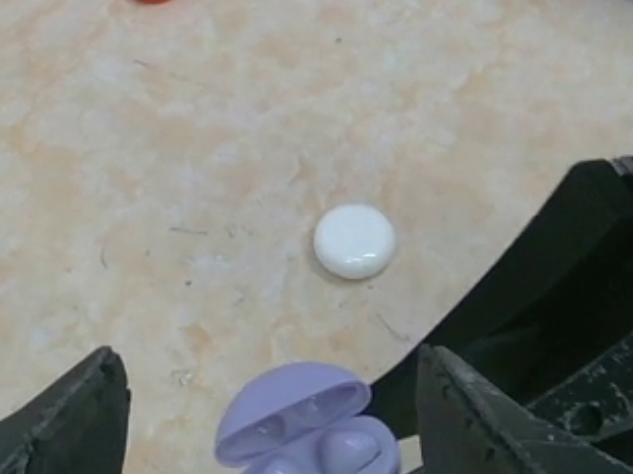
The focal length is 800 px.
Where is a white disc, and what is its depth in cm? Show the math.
Location: (355, 243)
Edges: (314, 242), (395, 242)
Apparent span = 395 − 314 = 81 px
True span ≈ 4.8 cm
Distance = focal length × true span / apparent span = 800 × 4.8 / 81 = 47.4 cm
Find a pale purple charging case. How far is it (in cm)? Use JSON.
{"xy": [302, 401], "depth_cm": 21.7}
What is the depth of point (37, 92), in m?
0.582
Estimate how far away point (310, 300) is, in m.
0.474
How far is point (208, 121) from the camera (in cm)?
55.9
